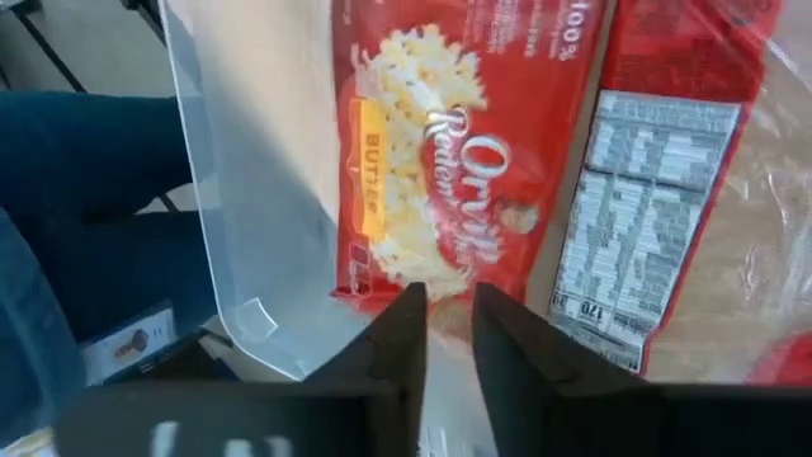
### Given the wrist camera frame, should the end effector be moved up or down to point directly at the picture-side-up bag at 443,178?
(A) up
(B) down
(A) up

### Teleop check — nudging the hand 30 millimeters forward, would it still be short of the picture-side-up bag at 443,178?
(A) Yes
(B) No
(A) Yes

